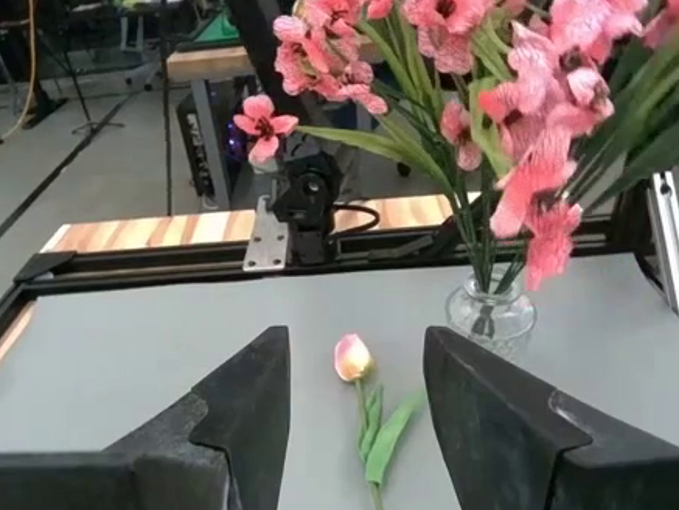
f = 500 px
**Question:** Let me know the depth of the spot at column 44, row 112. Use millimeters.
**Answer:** That's 4054 mm.

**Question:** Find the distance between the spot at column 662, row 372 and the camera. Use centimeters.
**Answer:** Estimated at 44.9 cm.

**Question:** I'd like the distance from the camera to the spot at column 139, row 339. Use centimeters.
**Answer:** Looks like 52.3 cm.

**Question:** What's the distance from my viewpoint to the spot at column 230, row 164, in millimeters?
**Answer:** I'd estimate 2176 mm.

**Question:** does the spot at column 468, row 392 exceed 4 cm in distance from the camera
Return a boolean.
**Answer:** True

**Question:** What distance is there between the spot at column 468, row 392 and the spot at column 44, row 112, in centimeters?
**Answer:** Estimated: 483.7 cm.

